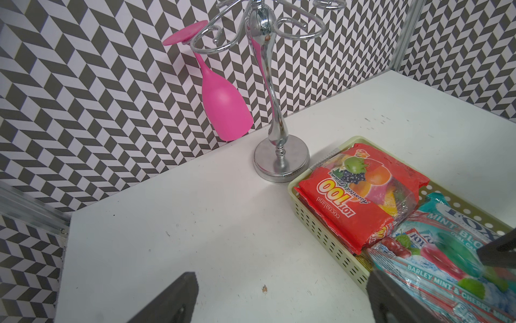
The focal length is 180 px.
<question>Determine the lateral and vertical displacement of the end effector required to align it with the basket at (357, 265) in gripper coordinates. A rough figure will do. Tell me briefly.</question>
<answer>Move 119 mm right and 138 mm down.</answer>
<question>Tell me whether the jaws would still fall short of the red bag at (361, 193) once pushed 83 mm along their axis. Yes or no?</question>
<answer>yes</answer>
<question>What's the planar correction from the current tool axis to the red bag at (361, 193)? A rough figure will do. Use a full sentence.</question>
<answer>It's 134 mm right and 64 mm down in the gripper's frame.</answer>
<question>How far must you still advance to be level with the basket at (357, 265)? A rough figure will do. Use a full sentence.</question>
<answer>Only counting the approach direction, the basket is forward of the fingertip plane by 113 mm.</answer>
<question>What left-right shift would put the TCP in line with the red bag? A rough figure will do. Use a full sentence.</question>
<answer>The off-center distance of the red bag from the gripper centerline is 134 mm right.</answer>
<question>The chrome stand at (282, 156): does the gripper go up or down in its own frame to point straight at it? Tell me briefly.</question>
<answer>It's down in the gripper's frame.</answer>
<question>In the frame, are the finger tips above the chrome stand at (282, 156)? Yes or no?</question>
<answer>No.</answer>
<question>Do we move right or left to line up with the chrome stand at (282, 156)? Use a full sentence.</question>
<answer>To grasp the chrome stand, the jaws have to slide right.</answer>
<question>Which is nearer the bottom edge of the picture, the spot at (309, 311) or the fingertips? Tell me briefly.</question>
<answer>The spot at (309, 311) is closer to the bottom edge than the fingertips.</answer>
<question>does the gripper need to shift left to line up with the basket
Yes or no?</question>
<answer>no</answer>
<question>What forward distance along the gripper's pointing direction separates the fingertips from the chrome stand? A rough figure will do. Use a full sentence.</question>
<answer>Along the gripper's pointing direction, the chrome stand lies ahead of the fingertips by 363 mm.</answer>
